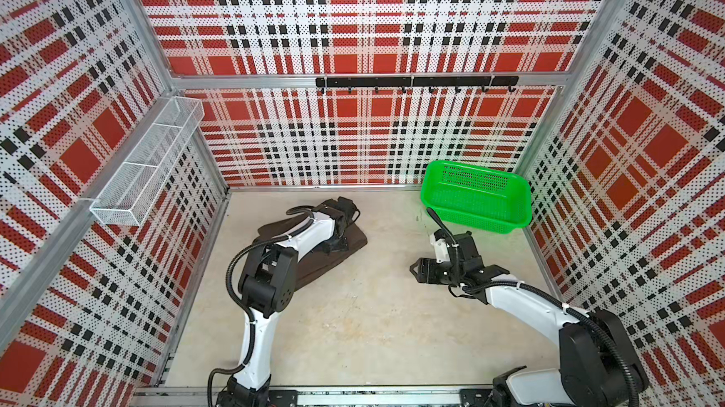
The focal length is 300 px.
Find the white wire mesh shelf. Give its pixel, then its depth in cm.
(128, 198), 70.2 cm
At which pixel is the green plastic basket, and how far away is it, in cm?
(490, 198), 119.5 cm
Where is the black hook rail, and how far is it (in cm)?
(376, 82), 90.8 cm
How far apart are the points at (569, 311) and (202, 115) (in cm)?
103.5
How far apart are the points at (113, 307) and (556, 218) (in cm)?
129.5
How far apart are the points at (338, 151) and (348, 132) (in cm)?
9.5
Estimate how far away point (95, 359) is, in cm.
66.3
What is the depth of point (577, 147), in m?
0.921
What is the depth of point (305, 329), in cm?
87.7
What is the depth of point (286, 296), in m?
0.593
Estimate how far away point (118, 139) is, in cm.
75.0
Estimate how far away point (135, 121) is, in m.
0.801
